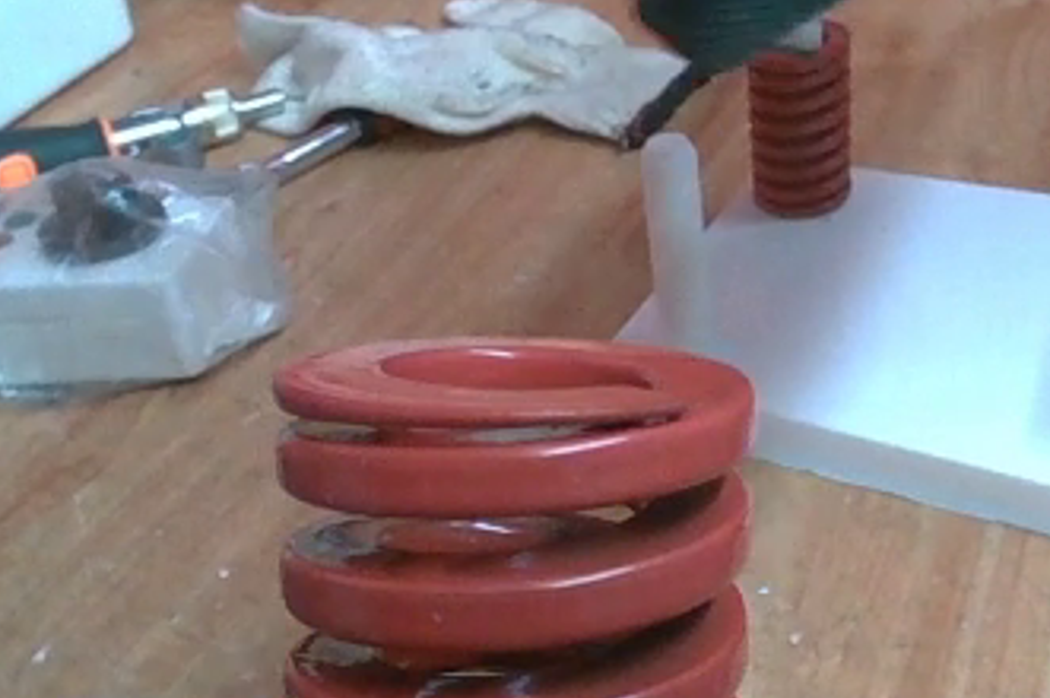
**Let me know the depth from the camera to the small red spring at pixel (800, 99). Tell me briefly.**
Roughly 0.349m from the viewpoint.

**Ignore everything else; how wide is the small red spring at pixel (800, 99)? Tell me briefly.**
0.029m wide.

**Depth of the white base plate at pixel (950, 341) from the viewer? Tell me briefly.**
Close to 0.313m.

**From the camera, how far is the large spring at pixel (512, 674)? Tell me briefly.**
Estimated at 0.073m.

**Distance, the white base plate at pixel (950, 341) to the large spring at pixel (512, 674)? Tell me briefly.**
Looks like 0.265m.

